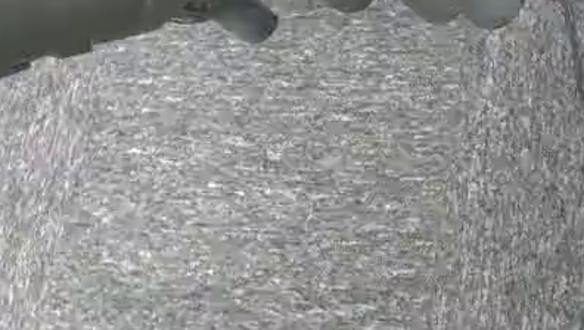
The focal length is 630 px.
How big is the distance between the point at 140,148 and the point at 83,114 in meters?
0.11

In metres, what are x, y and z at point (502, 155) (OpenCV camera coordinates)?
(0.217, -0.010, 0.636)

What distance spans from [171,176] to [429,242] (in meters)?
0.32

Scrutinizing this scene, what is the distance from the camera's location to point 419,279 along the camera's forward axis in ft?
2.04

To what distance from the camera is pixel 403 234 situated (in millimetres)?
645

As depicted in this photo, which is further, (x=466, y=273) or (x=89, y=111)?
(x=89, y=111)

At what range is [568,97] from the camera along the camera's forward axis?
2.068 feet

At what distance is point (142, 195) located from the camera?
784 mm

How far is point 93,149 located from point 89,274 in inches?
6.35

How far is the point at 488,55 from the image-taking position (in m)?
0.68

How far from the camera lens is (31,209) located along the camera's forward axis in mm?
837

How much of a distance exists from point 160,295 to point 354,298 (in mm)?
230

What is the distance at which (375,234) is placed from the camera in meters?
0.66

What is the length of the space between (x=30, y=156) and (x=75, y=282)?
7.55 inches

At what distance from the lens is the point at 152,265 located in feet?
2.45

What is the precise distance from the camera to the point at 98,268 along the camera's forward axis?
2.531ft

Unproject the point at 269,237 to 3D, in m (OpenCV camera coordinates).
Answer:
(-0.023, 0.081, 0.703)

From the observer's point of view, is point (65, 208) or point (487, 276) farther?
point (65, 208)

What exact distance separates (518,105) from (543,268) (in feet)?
0.58

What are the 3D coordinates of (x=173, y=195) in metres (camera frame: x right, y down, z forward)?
(-0.137, 0.038, 0.769)
